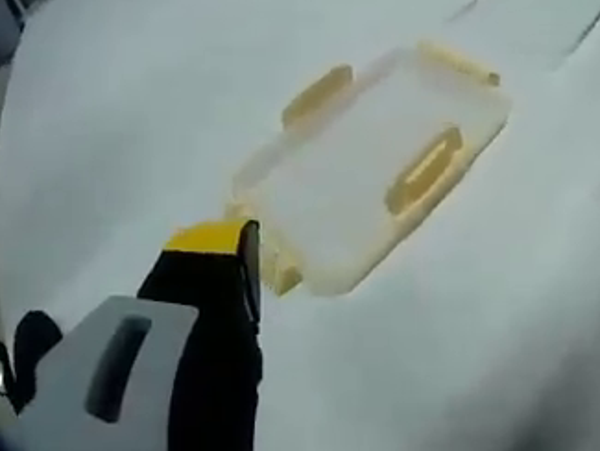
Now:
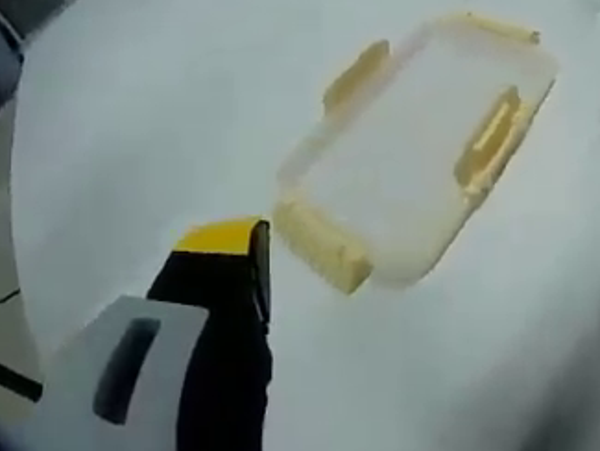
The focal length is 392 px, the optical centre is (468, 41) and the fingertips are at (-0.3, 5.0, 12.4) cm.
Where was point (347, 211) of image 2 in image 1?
[286, 222]
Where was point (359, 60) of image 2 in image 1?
[321, 81]
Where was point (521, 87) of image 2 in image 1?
[464, 128]
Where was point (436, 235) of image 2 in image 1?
[364, 256]
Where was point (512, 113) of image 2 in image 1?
[451, 152]
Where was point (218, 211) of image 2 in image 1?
[186, 210]
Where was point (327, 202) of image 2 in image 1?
[272, 210]
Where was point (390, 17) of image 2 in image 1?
[372, 37]
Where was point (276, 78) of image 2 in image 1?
[250, 85]
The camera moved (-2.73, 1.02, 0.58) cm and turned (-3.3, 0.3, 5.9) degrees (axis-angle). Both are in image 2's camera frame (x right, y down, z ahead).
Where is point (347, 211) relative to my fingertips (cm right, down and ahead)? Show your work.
In image 1: (286, 222)
Lens distortion: too large to triangulate
Depth ≈ 19.2 cm
Right of the camera ≈ -6.6 cm
Down from the camera ≈ 9.2 cm
From the fingertips = (right, down, depth) - fingertips = (-6.6, 9.2, 19.2) - (-0.3, 5.0, 12.4) = (-6.3, 4.2, 6.8) cm
Between the fingers? no
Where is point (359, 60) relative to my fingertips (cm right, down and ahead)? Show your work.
In image 1: (321, 81)
Lens distortion: too large to triangulate
Depth ≈ 23.6 cm
Right of the camera = (x - centre x) × depth / focal length = (359 - 468) × 23.6 / 392 = -6.6 cm
Down from the camera = (y - centre y) × depth / focal length = (60 - 41) × 23.6 / 392 = 1.1 cm
From the fingertips = (right, down, depth) - fingertips = (-6.6, 1.1, 23.6) - (-0.3, 5.0, 12.4) = (-6.3, -3.9, 11.2) cm
Between the fingers? no
